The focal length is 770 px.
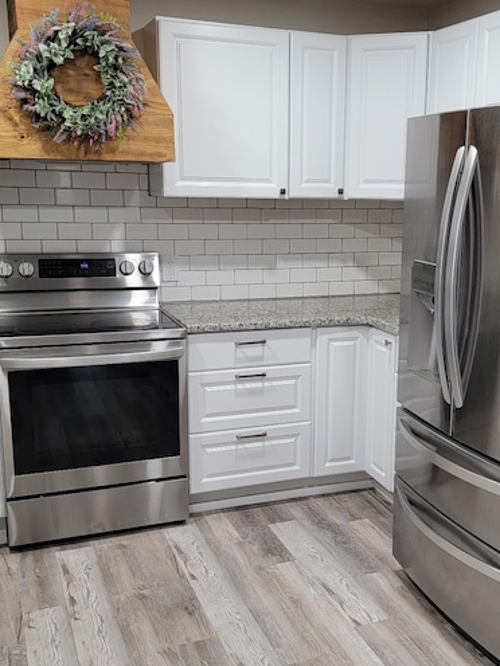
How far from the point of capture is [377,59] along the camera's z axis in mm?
3681

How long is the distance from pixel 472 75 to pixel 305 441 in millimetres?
1833

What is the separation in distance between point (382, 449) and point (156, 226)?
1.56 meters

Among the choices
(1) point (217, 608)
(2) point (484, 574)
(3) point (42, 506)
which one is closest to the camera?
(2) point (484, 574)

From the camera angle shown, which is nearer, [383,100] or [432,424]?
[432,424]

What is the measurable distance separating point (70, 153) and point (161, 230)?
74 centimetres

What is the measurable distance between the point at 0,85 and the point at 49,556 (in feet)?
6.30

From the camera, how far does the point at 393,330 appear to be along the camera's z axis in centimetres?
340

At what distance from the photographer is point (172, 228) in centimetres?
391

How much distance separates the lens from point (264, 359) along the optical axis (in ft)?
11.7

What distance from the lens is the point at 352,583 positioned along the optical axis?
2.97 m

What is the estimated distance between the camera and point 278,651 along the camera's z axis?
2.53 m

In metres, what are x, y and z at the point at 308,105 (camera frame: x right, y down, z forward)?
(0.28, -1.09, 3.70)

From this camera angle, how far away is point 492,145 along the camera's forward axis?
222 centimetres

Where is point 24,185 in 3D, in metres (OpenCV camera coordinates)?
(-1.03, -0.67, 3.66)

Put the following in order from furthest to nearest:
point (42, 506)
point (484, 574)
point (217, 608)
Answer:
1. point (42, 506)
2. point (217, 608)
3. point (484, 574)

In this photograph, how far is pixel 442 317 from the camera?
2.43 meters

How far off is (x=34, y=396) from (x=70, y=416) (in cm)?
17

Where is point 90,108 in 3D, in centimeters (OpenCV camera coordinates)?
(-63, -90, 319)

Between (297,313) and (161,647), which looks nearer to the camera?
(161,647)

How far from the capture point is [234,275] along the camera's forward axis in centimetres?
406

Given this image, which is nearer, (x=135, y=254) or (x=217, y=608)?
(x=217, y=608)

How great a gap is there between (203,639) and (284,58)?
2555mm
